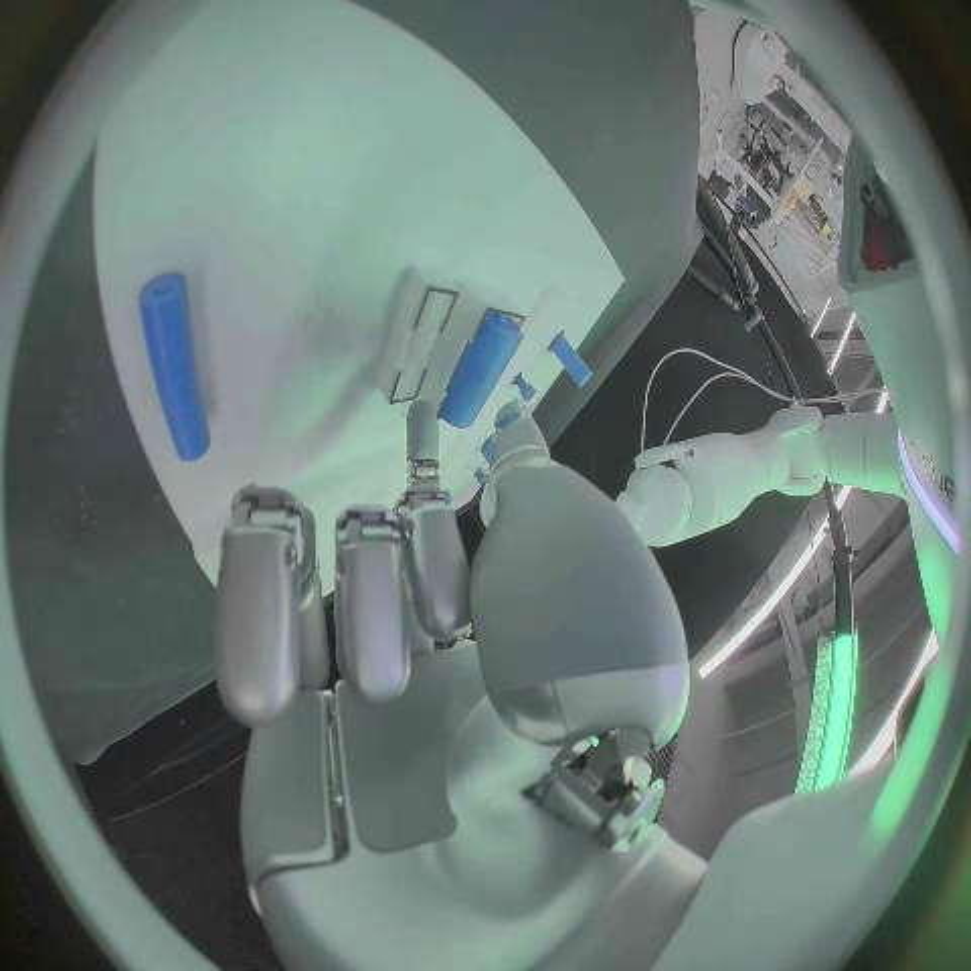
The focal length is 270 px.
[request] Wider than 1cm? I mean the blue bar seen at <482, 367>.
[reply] Yes.
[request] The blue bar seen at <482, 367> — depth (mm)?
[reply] Around 141mm.
